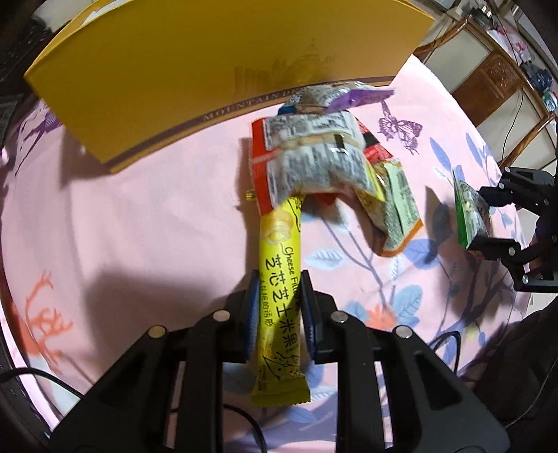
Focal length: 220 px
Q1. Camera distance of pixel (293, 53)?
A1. By my estimate, pixel (293, 53) is 10.8 cm from the camera.

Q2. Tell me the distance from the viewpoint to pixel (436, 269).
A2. The estimated depth of pixel (436, 269) from the camera is 16.4 cm.

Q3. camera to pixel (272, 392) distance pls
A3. The photo places pixel (272, 392) at a depth of 9.0 cm.

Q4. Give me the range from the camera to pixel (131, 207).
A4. Pixel (131, 207) is at a depth of 14.5 cm.

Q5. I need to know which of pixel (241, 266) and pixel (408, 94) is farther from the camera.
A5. Between pixel (241, 266) and pixel (408, 94), the one lying at greater depth is pixel (408, 94).

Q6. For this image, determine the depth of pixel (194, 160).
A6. The estimated depth of pixel (194, 160) from the camera is 16.3 cm.

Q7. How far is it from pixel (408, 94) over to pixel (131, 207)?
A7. Going straight from pixel (408, 94) to pixel (131, 207) covers 37.8 cm.

